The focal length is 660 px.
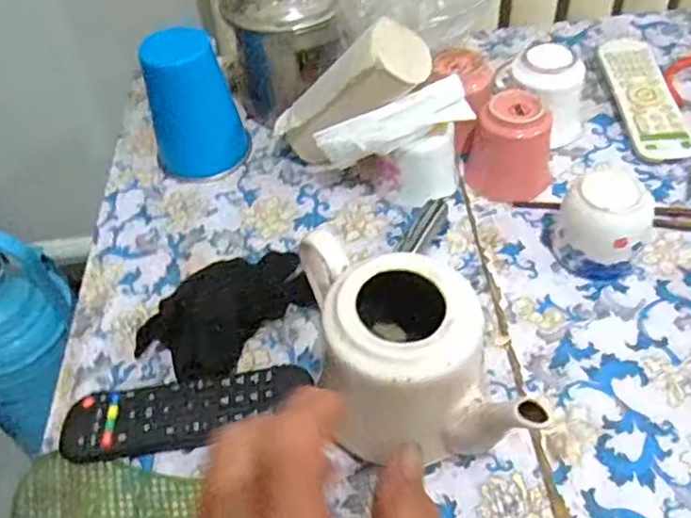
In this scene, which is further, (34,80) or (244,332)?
(34,80)

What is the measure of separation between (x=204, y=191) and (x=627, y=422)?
0.361 meters

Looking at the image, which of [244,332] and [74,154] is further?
[74,154]

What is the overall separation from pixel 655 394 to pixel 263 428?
26.9 centimetres

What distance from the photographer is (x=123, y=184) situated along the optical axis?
1.849 ft

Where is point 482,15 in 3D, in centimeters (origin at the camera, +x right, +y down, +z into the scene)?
(14.6, -26.1, 70.3)

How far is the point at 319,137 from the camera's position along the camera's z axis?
1.588 ft

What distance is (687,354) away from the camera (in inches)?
16.25

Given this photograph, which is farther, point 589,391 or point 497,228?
point 497,228

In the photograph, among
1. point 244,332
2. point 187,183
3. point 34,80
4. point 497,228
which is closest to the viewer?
point 244,332

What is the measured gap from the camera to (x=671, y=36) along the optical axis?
64.6cm

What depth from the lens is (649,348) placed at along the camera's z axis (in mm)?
418

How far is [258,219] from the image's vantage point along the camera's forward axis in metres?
0.523

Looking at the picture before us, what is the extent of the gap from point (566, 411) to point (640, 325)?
85mm

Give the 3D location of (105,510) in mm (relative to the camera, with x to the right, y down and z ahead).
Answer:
(-137, 144, 374)

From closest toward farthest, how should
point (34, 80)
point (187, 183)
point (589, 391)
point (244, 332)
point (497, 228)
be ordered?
point (589, 391) < point (244, 332) < point (497, 228) < point (187, 183) < point (34, 80)

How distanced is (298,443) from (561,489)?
0.653ft

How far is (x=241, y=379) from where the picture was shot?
0.405 m

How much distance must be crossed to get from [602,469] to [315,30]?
388 mm

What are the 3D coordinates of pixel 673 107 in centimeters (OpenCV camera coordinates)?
(27.5, -12.7, 55.0)

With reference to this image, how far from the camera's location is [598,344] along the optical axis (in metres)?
0.423

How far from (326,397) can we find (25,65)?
73.7 cm

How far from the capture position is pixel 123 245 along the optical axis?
0.510 m
